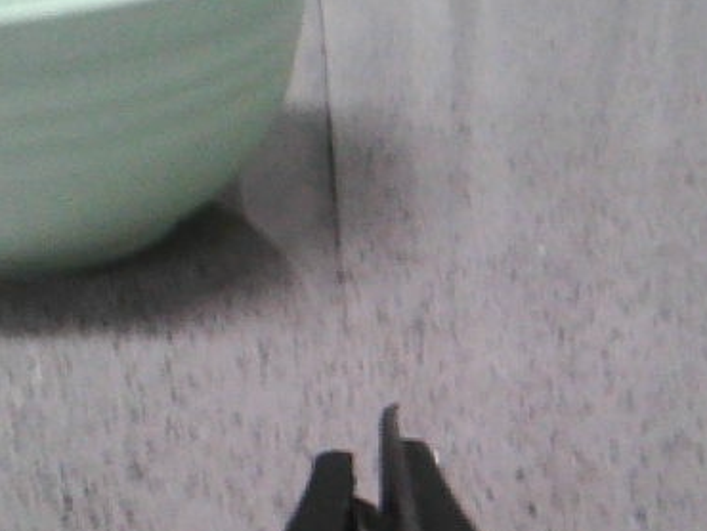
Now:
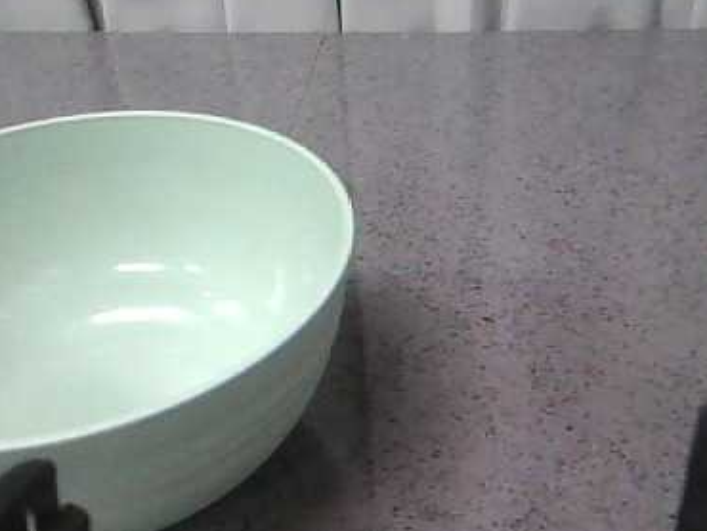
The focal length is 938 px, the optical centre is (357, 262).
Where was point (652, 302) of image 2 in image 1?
[635, 113]
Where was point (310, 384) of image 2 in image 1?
[268, 86]
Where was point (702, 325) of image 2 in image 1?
[687, 126]
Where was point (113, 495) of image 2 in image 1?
[45, 135]
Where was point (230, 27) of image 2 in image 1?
out of view
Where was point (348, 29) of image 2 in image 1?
out of view
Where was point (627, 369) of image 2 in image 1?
[610, 157]
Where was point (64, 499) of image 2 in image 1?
on the gripper
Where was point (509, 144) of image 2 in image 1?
[486, 19]
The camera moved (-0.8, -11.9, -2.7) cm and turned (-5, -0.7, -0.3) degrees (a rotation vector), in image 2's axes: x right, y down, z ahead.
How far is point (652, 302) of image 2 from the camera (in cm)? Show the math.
In image 1: (635, 113)
Lens distortion: small
Without the rotation = (635, 113) rotated by (5, 0.7, 0.3) degrees = (654, 28)
Parallax in y = 28 − 302 = -274 px
Pixels from centre = 28 − 262 = -234 px
Depth = (focal length × move down − pixels from centre × move ahead) ÷ parallax = (938 × (-11.9) − (-234) × (-2.7)) ÷ (-274) = (-11162.2 − 631.8) ÷ (-274) = -11794 ÷ (-274) = 43.0 cm
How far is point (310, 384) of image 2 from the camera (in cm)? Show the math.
In image 1: (268, 86)
Lens distortion: small
Without the rotation = (268, 86) rotated by (5, 0.7, 0.3) degrees = (279, -1)
Parallax in y = -1 − 384 = -385 px
Pixels from centre = -1 − 262 = -263 px
Depth = (focal length × move down − pixels from centre × move ahead) ÷ parallax = (938 × (-11.9) − (-263) × (-2.7)) ÷ (-385) = (-11162.2 − 710.1) ÷ (-385) = -11872.3 ÷ (-385) = 30.8 cm
